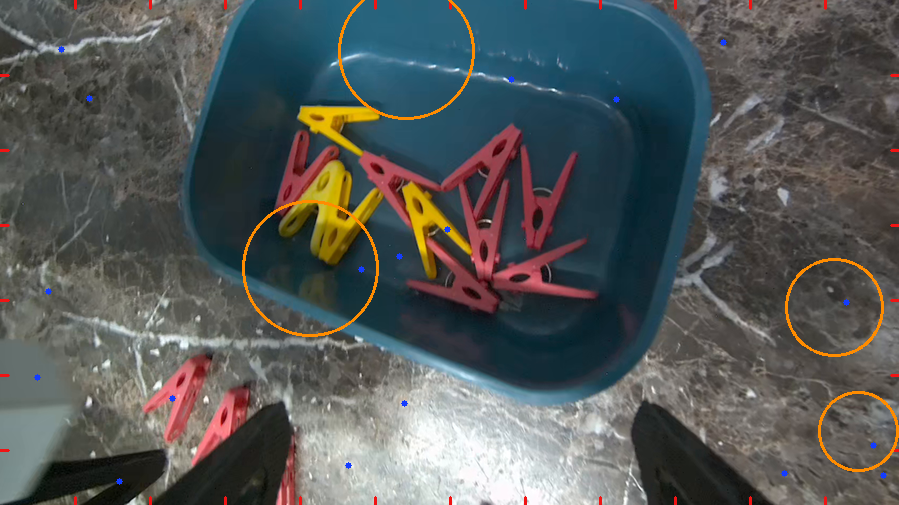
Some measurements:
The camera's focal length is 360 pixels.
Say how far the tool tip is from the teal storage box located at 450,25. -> About 0.183 meters
